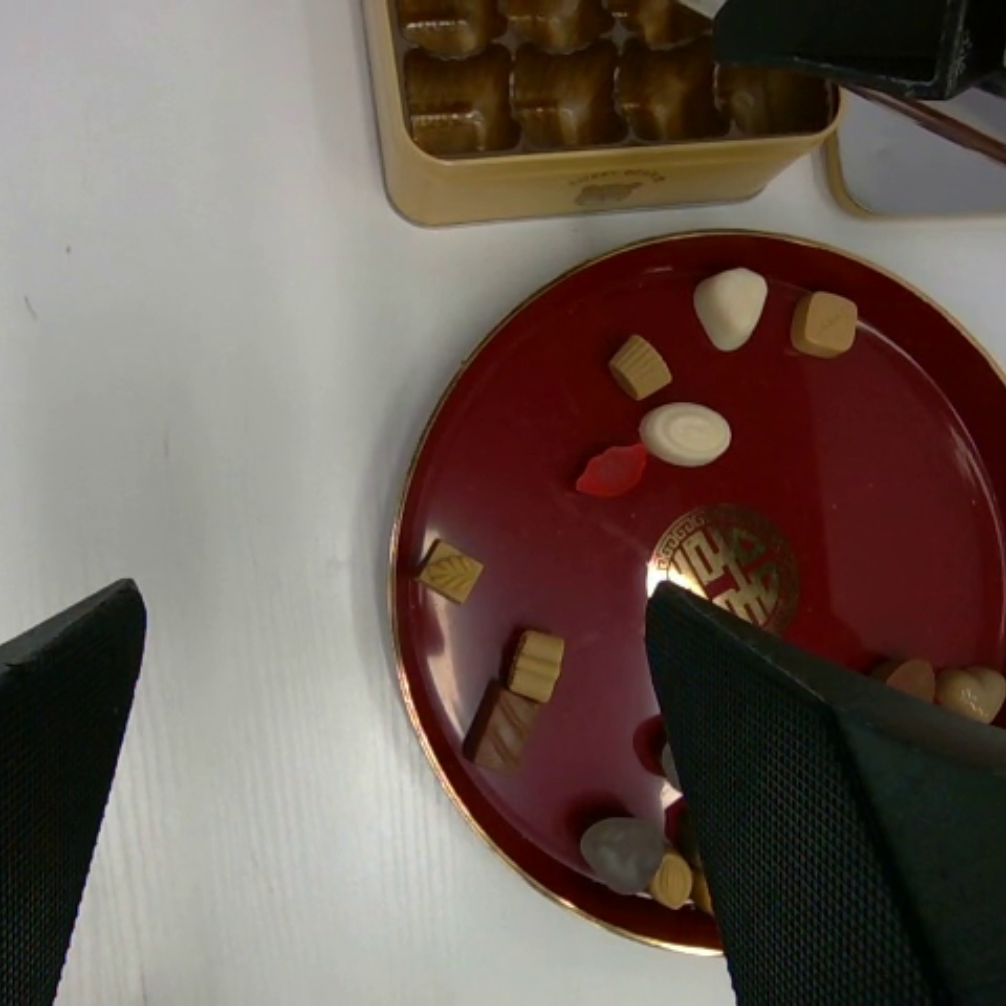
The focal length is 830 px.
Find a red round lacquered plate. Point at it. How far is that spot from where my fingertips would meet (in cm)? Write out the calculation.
Where the fingertips would meet: at (394, 608), depth: about 14.9 cm
Red round lacquered plate: at (879, 518), depth: about 37.2 cm
Ahead = object depth - fingertip depth = 37.2 - 14.9 = 22.3 cm
Right of the fingertips: about 21.6 cm
Down from the fingertips: about -1.3 cm
Distance = sqrt(ahead^2 + right^2 + down^2) = sqrt(22.3^2 + 21.6^2 + (-1.3)^2) = 31.1 cm
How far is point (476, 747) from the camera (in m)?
0.332
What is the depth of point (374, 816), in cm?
34.2
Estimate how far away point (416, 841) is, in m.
0.343
